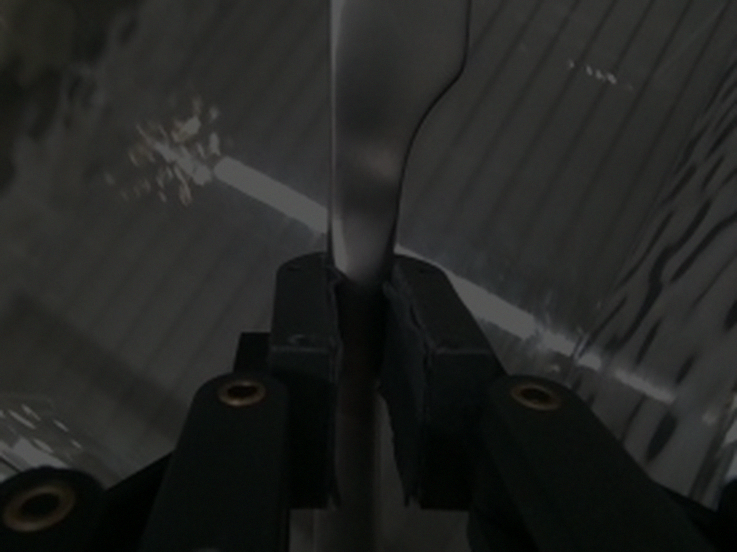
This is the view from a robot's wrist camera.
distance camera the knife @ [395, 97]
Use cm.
Roughly 8.8 cm from the viewpoint.

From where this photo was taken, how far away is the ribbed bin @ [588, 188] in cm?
The ribbed bin @ [588, 188] sits about 17.8 cm away.

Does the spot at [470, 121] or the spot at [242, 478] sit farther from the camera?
The more distant is the spot at [470, 121].

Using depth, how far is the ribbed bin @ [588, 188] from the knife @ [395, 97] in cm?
Looks like 10.8 cm.

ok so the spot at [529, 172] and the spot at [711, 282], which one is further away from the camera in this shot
The spot at [529, 172] is further.

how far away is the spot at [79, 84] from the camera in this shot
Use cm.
Around 18.0 cm.

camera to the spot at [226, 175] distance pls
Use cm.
Depth: 17.4 cm.

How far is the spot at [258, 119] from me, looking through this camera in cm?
17.9 cm.

